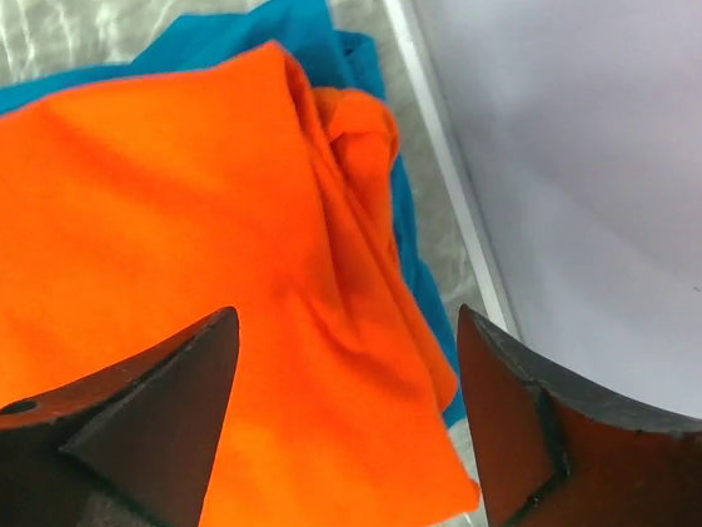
Comparing how far the point at <518, 500> and the point at <506, 120> are from the camera, the farther is the point at <506, 120>.
Comparing how far the point at <68, 34> and the point at <153, 276> are from the camera, the farther is the point at <68, 34>.
Comparing how far the point at <646, 364> and the point at <113, 129> are from the camera, the farther is the point at <646, 364>.
The point at <204, 210> has a depth from the camera of 0.169 meters.
The segment joining the point at <113, 129> and the point at <68, 34> has a length of 0.077 meters.
